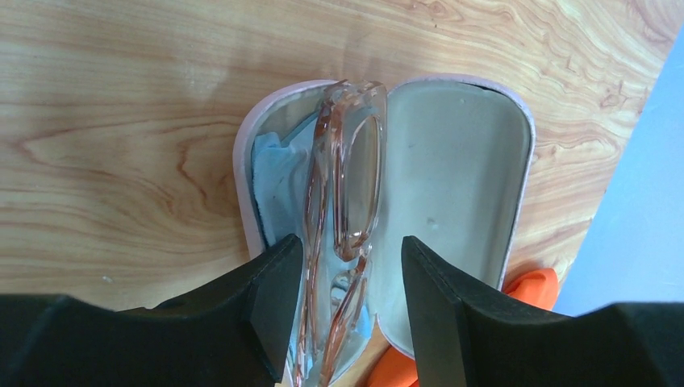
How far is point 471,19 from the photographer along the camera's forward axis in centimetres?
18.5

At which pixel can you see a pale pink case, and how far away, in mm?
(460, 161), 147 mm

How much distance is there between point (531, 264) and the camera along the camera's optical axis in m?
0.420

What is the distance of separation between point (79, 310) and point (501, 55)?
23.9 centimetres

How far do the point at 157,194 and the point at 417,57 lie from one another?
13.1 cm

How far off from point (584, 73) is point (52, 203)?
37.6 cm

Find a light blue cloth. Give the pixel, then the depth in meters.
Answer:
(274,185), 0.127 meters

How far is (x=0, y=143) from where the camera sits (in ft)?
0.293

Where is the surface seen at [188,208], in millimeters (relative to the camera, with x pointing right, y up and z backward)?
(-59, -4, -127)

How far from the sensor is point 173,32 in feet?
0.340

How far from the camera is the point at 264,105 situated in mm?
123

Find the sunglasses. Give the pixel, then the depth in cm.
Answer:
(343, 226), 13.9 cm

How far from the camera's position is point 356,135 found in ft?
0.421

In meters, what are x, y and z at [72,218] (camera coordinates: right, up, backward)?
(-0.084, -0.006, -0.106)

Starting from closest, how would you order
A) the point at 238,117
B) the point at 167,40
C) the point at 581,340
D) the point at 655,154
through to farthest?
the point at 581,340 → the point at 167,40 → the point at 238,117 → the point at 655,154

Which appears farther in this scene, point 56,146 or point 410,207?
point 410,207

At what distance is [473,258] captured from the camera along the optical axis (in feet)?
0.531

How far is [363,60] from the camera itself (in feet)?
0.496

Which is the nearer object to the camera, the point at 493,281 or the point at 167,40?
the point at 167,40
